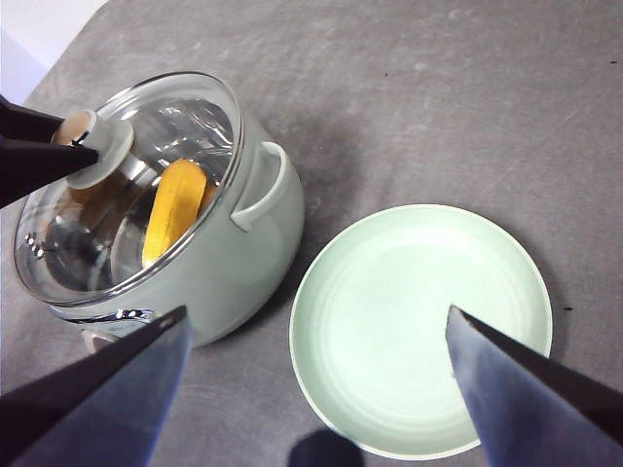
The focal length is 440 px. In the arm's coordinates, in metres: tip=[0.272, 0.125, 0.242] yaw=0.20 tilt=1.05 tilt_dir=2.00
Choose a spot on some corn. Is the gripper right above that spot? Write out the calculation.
Corn: pixel (182, 182)
Going straight down, the gripper lands at: (431, 454)
Gap right in the picture: about -0.200 m
Gap up in the picture: about 0.241 m
Picture right, in the arm's axes = (cos(yaw), sin(yaw)) = (cos(0.20), sin(0.20)) = (0.980, 0.199)
Picture up, in the arm's axes = (-sin(yaw), cos(yaw)) = (-0.199, 0.980)
Move = gap right * picture right + gap up * picture up = -0.200 * (0.980, 0.199) + 0.241 * (-0.199, 0.980) = (-0.244, 0.196) m
Target = tip + move = (0.272, 0.125) + (-0.244, 0.196) = (0.028, 0.321) m
Distance to move = sqrt((-0.244)^2 + 0.196^2) = 0.313 m
Lined up (within 0.02 m)? 0.313 >= 0.02, so no
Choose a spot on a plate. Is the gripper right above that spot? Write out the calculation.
Plate: pixel (375, 296)
Going straight down, the gripper lands at: (431, 454)
Gap right in the picture: about -0.029 m
Gap up in the picture: about 0.123 m
Picture right, in the arm's axes = (cos(yaw), sin(yaw)) = (cos(0.20), sin(0.20)) = (0.980, 0.199)
Picture up, in the arm's axes = (-sin(yaw), cos(yaw)) = (-0.199, 0.980)
Move = gap right * picture right + gap up * picture up = -0.029 * (0.980, 0.199) + 0.123 * (-0.199, 0.980) = (-0.053, 0.115) m
Target = tip + move = (0.272, 0.125) + (-0.053, 0.115) = (0.219, 0.240) m
Distance to move = sqrt((-0.053)^2 + 0.115^2) = 0.127 m
Lined up (within 0.02 m)? 0.127 >= 0.02, so no
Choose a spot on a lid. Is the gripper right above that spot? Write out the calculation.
Lid: pixel (83, 224)
Going straight down, the gripper lands at: (431, 454)
Gap right in the picture: about -0.297 m
Gap up in the picture: about 0.204 m
Picture right, in the arm's axes = (cos(yaw), sin(yaw)) = (cos(0.20), sin(0.20)) = (0.980, 0.199)
Picture up, in the arm's axes = (-sin(yaw), cos(yaw)) = (-0.199, 0.980)
Move = gap right * picture right + gap up * picture up = -0.297 * (0.980, 0.199) + 0.204 * (-0.199, 0.980) = (-0.332, 0.141) m
Target = tip + move = (0.272, 0.125) + (-0.332, 0.141) = (-0.060, 0.266) m
Distance to move = sqrt((-0.332)^2 + 0.141^2) = 0.361 m
Lined up (within 0.02 m)? 0.361 >= 0.02, so no
